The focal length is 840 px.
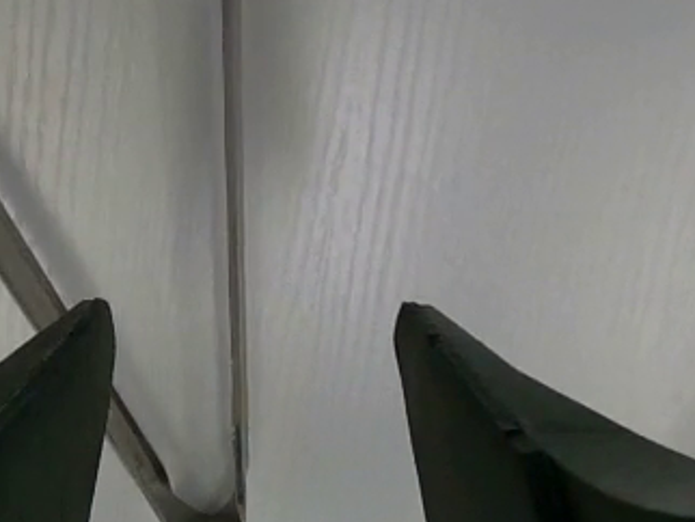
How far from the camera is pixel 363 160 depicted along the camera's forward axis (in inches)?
9.06

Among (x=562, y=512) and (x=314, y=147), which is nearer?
(x=562, y=512)

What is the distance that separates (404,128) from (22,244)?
0.110 metres

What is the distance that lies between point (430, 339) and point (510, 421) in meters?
0.037

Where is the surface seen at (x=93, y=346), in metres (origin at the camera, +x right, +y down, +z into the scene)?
(-0.041, 0.014, 0.133)

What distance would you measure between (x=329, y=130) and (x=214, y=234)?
0.140ft

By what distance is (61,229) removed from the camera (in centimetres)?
22.5

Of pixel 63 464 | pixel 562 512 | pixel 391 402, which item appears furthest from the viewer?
pixel 391 402

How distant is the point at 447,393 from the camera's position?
0.119 metres

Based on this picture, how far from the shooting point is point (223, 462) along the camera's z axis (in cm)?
26.1

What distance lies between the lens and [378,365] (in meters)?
0.255

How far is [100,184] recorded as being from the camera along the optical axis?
222 millimetres

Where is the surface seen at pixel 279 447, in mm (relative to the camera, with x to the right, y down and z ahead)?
(-21, 57, 261)

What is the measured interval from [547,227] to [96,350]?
0.150m

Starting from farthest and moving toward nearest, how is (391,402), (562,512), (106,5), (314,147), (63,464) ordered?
(391,402) → (314,147) → (106,5) → (63,464) → (562,512)

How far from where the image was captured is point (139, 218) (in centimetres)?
22.7

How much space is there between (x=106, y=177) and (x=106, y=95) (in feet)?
0.073

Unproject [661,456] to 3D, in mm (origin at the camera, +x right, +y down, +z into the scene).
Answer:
(31, 19, 88)

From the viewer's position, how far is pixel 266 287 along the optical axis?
240 mm

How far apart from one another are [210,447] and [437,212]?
99 millimetres

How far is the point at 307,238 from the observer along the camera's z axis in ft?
0.776

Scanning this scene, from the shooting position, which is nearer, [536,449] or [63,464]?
[536,449]

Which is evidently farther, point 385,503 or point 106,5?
point 385,503
